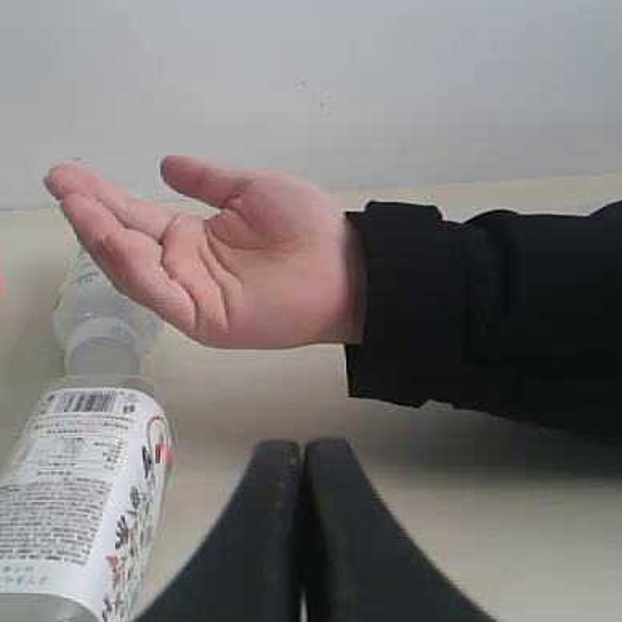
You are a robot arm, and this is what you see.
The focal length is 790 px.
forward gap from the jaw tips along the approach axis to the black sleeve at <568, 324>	19.4 centimetres.
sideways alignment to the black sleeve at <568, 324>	11.3 centimetres right.
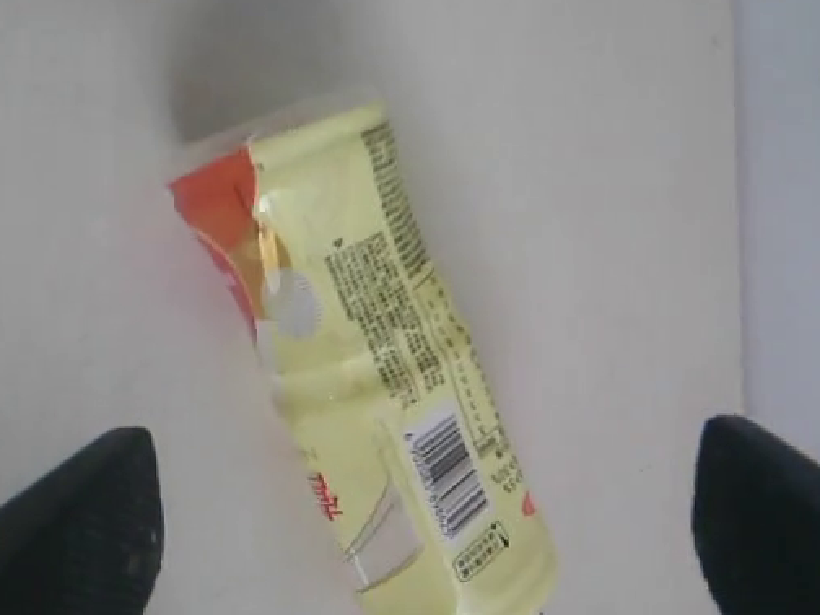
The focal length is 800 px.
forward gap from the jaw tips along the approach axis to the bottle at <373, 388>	8.8 centimetres.
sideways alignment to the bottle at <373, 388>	1.3 centimetres left.
